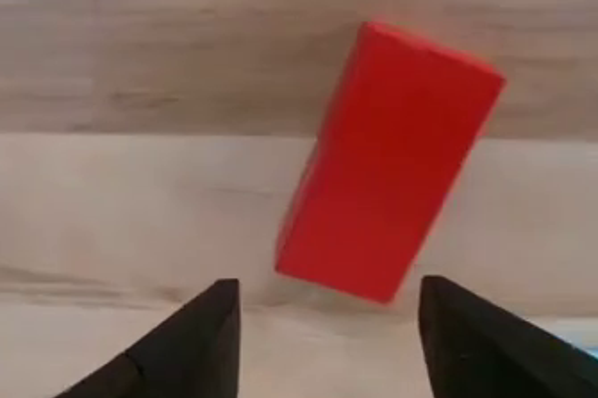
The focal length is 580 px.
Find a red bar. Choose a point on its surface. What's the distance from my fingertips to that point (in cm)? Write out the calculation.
Where the fingertips would meet: pixel (338, 300), depth ~ 10.9 cm
Red bar: pixel (388, 163), depth ~ 13.3 cm
Forward = object depth - fingertip depth = 13.3 - 10.9 = 2.4 cm
Right of the fingertips ~ 1.4 cm
Down from the fingertips ~ -2.7 cm
Straight-line distance = sqrt(forward**2 + right**2 + down**2) = sqrt(2.4**2 + 1.4**2 + (-2.7)**2) = 3.9 cm
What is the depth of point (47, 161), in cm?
14.7
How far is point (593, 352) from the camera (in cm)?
16.9
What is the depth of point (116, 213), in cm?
15.3
